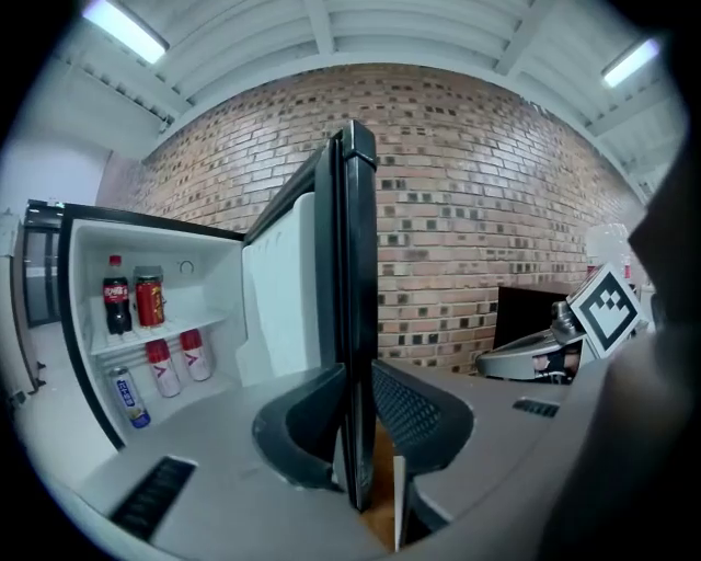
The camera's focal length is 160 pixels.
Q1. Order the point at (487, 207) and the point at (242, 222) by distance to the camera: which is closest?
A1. The point at (487, 207).

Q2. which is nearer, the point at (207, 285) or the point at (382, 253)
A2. The point at (207, 285).

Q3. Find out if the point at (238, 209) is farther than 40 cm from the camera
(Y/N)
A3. Y.

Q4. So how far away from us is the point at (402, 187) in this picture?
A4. 64.5 cm.

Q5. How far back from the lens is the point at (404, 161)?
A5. 63.8 cm.

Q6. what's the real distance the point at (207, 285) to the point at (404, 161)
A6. 90.6 cm.

